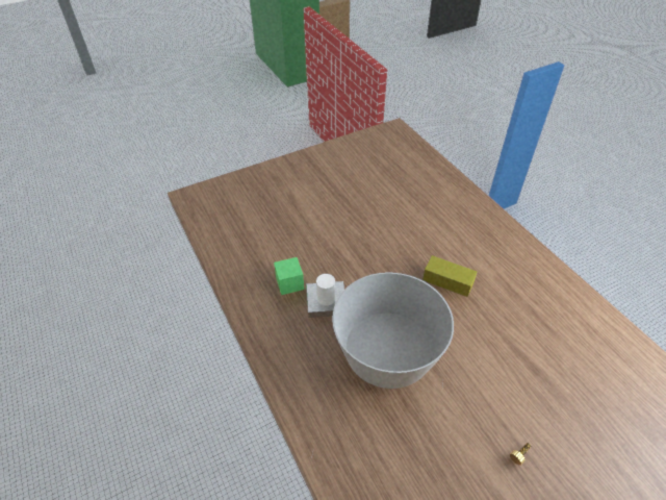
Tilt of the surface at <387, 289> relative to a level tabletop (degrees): 77
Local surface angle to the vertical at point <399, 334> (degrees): 90
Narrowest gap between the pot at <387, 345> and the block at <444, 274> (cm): 7.9
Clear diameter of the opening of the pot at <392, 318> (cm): 17.8
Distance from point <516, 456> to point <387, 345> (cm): 24.7
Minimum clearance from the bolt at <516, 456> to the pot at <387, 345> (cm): 15.5
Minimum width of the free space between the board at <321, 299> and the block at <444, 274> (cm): 14.5
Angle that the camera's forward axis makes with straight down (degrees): 43
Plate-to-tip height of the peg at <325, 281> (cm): 4.8
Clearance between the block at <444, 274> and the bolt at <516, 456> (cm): 26.6
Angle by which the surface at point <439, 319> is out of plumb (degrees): 13
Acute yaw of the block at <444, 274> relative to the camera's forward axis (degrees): 62
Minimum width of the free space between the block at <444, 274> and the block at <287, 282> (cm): 21.6
